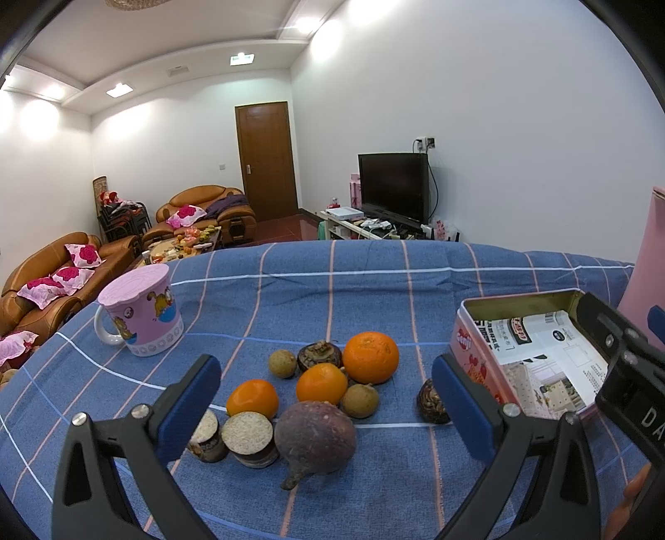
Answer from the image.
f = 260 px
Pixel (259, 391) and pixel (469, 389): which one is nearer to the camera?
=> It's pixel (469, 389).
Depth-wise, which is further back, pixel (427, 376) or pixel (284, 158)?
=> Looks like pixel (284, 158).
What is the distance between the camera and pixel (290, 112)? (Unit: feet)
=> That's 11.7 ft.
